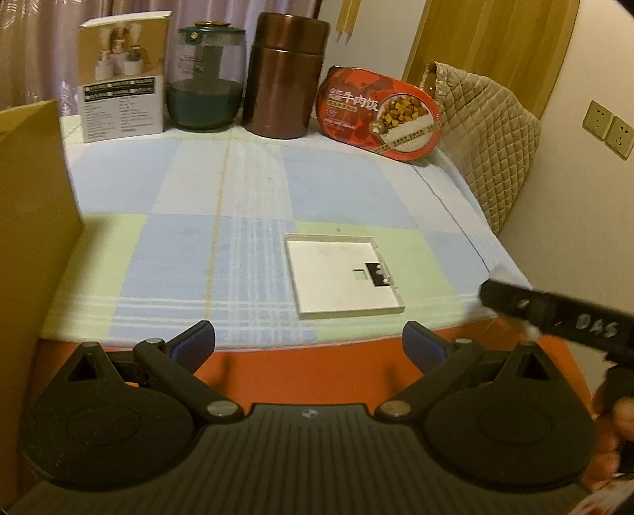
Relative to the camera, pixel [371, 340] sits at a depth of 20.9 cm.
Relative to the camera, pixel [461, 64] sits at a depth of 47.3 cm.
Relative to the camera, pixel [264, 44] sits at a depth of 33.9 cm.
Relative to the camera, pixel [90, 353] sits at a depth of 7.2 cm.
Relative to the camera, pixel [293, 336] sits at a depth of 19.8 cm.
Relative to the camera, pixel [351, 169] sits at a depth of 39.6 cm.
